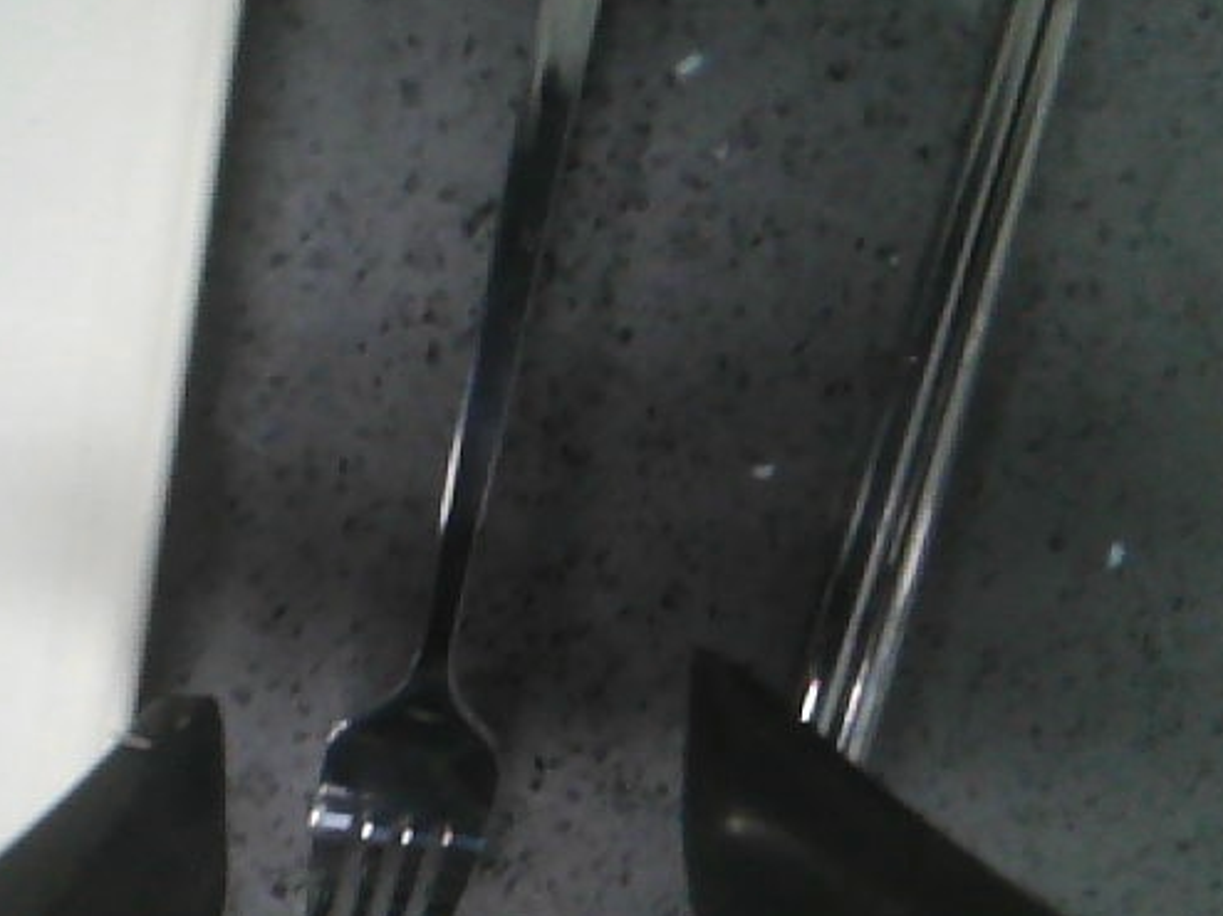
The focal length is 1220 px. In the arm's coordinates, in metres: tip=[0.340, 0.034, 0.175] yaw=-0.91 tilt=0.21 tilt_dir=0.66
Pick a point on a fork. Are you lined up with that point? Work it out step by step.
Fork: at (407, 786)
Going straight down, the gripper lands at: (466, 617)
Gap right in the picture ≈ -0.009 m
Gap up in the picture ≈ -0.023 m
Picture right, in the arm's axes = (cos(yaw), sin(yaw)) = (cos(-0.91), sin(-0.91)) = (0.614, -0.790)
Picture up, in the arm's axes = (-sin(yaw), cos(yaw)) = (0.790, 0.614)
Move = gap right · picture right + gap up · picture up = -0.009 · (0.614, -0.790) + (-0.023) · (0.790, 0.614) = (-0.024, -0.007) m
Goal = tip + move = (0.340, 0.034) + (-0.024, -0.007) = (0.316, 0.027) m
Length of the move = √((-0.024)² + (-0.007)²) = 0.025 m
Lined up (within 0.02 m)? 0.025 ≥ 0.02, so no
